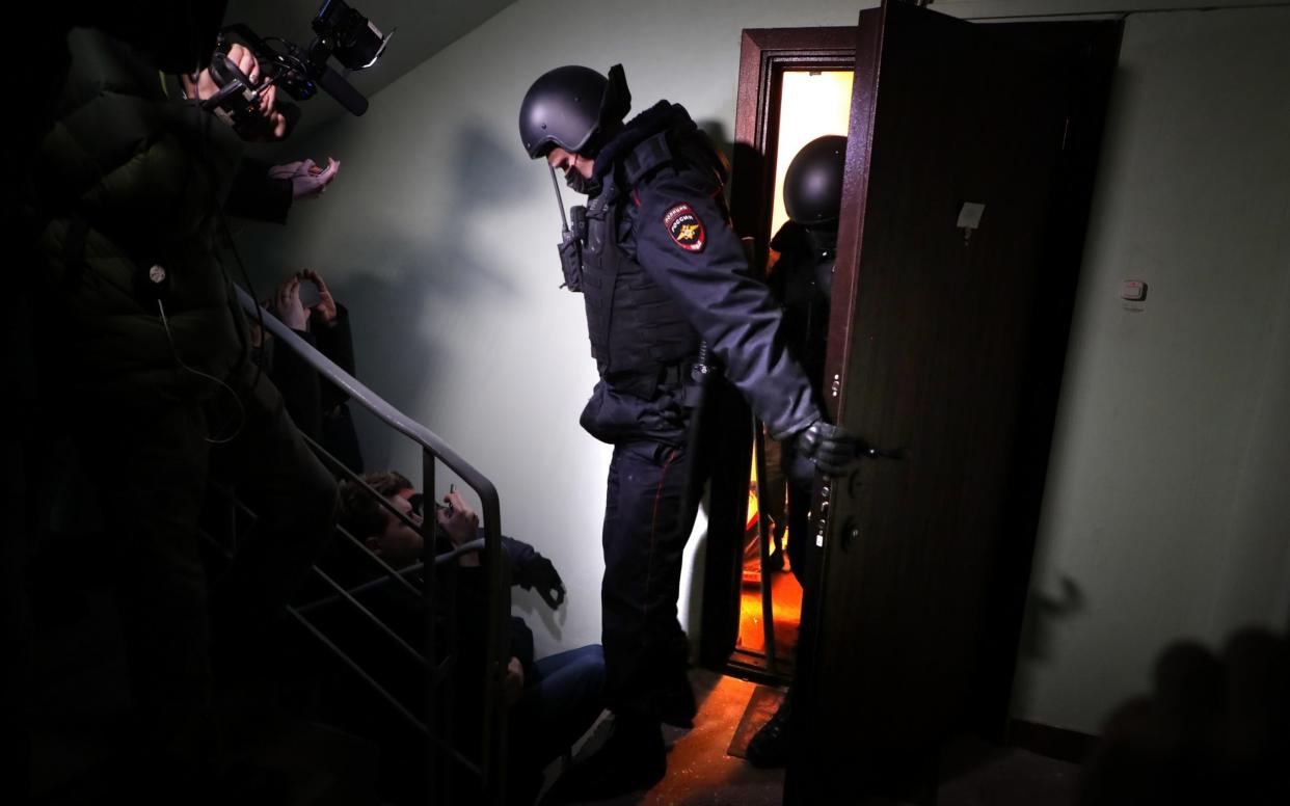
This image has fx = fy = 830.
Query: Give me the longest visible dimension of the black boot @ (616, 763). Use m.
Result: From one end to the other, the black boot @ (616, 763) is roughly 0.34 m.
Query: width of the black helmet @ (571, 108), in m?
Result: The real-world width of the black helmet @ (571, 108) is close to 0.22 m.
